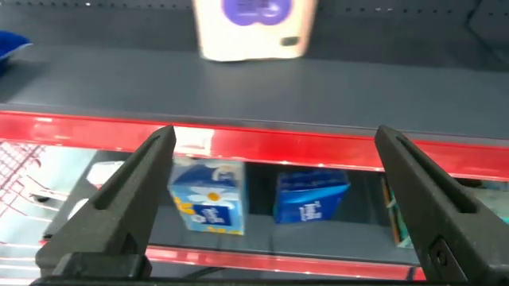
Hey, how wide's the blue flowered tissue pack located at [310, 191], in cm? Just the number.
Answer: 14.7
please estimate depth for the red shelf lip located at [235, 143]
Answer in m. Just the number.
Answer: 0.289
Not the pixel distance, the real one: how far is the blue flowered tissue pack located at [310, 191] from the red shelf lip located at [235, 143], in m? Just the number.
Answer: 0.309
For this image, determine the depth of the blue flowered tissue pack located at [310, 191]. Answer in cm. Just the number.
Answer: 54.5
